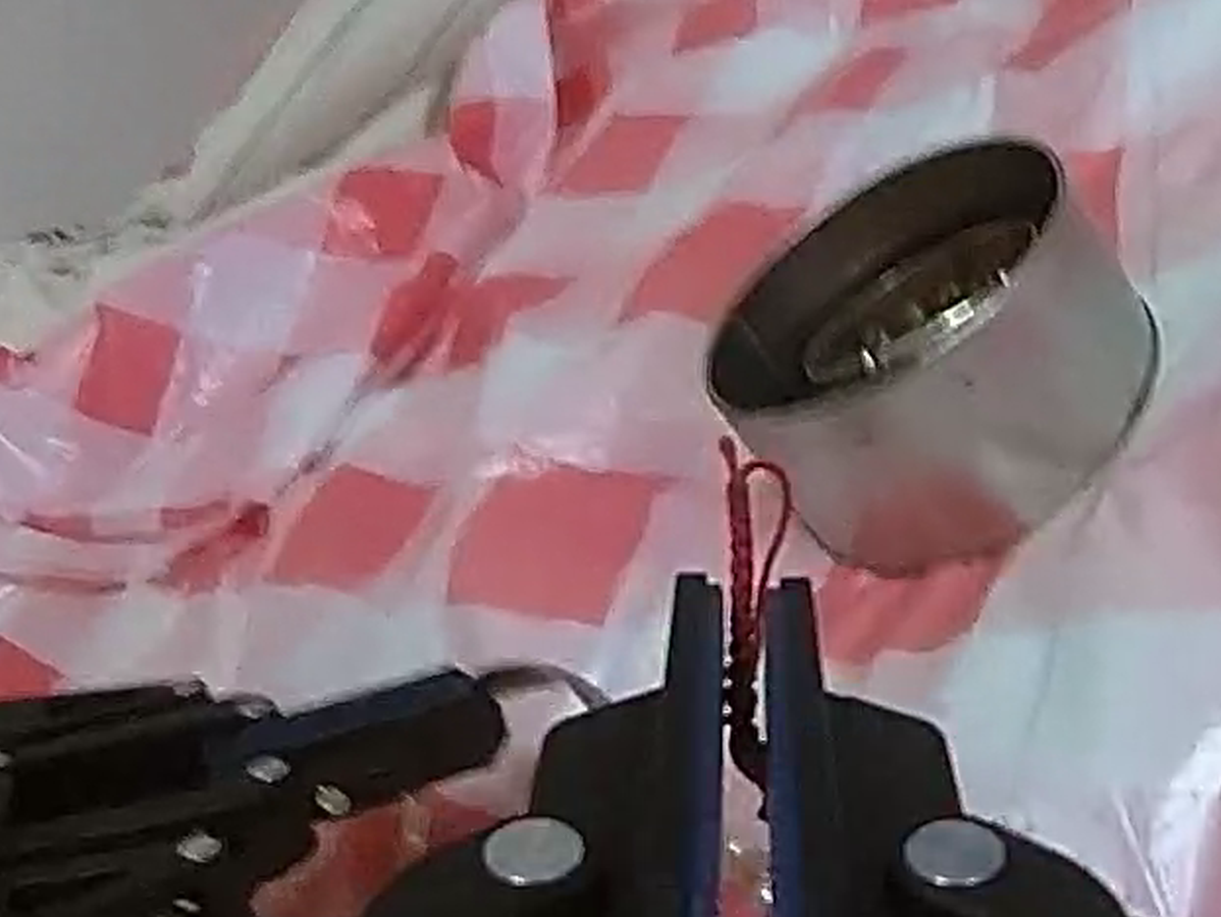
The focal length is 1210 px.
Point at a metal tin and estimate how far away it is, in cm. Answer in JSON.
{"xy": [951, 348], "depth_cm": 23.3}
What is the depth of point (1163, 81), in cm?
32.7
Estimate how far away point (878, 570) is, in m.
0.267
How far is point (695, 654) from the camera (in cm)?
10.8
